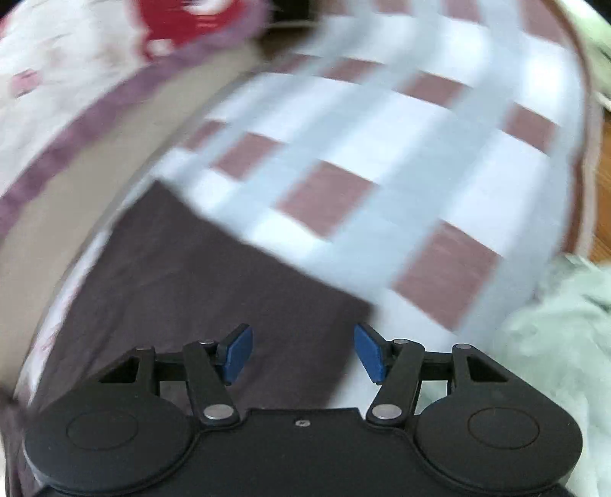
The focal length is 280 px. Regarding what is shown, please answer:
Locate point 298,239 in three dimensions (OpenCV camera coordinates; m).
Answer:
(-0.003, -0.020, 0.241)

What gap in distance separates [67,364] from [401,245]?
38.0 centimetres

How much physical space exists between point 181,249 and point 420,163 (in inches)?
9.65

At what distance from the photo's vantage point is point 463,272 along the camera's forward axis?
0.180m

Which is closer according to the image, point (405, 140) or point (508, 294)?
point (508, 294)

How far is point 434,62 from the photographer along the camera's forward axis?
0.957ft

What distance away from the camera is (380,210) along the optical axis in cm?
22.8

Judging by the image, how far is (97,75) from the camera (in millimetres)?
256

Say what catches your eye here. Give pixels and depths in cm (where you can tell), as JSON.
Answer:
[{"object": "pale green fluffy garment", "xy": [561, 325]}, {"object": "checked cloth", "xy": [382, 153], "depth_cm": 25.4}, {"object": "brown sweater", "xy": [199, 275], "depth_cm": 24.5}]

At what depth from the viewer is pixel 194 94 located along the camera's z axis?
40.2cm

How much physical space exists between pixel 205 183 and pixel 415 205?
0.242 meters

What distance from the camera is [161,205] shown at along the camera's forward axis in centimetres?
32.3

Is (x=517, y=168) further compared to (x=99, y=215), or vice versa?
(x=99, y=215)

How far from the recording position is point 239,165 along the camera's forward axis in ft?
1.047

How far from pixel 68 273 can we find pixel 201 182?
305 millimetres

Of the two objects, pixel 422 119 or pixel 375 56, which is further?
pixel 375 56

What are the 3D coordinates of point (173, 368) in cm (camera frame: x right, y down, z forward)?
(-4.2, 3.5, 8.3)

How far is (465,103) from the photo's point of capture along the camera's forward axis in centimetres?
24.6
